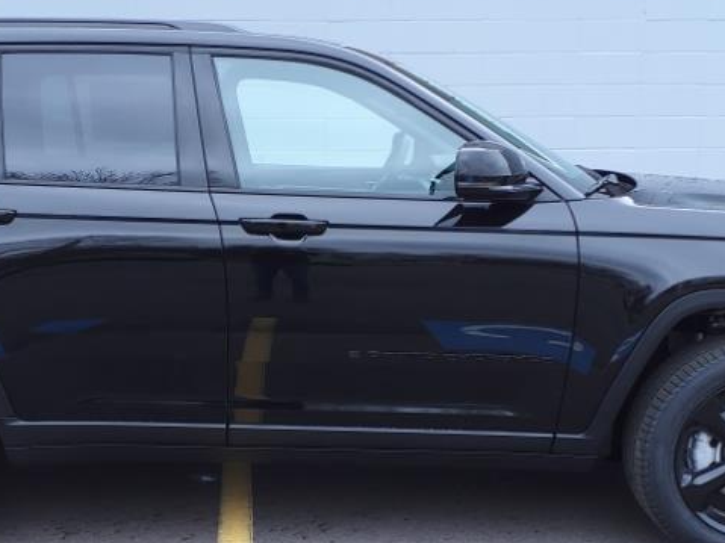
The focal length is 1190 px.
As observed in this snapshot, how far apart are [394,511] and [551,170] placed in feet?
4.83

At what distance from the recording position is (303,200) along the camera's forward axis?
161 inches

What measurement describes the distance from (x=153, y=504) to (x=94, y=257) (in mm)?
1251

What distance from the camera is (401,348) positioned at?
409 cm

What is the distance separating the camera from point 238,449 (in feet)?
13.7

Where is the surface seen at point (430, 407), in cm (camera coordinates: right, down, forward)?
(24, 48, 415)

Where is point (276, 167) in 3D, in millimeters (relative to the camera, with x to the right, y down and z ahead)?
(-309, -368, 4252)

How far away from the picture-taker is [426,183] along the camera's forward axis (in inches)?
166

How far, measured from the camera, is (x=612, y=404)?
4.17 meters

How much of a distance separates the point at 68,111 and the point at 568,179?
1.78m

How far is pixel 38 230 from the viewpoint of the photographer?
3970 millimetres

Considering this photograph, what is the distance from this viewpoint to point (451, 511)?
15.5 ft

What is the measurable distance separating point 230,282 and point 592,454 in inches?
55.6

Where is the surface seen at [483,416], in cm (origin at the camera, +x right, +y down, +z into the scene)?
(42, 51, 416)

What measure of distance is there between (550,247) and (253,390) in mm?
1121

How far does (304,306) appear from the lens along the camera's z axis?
405cm

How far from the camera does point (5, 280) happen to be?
156 inches

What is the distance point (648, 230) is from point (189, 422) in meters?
1.70
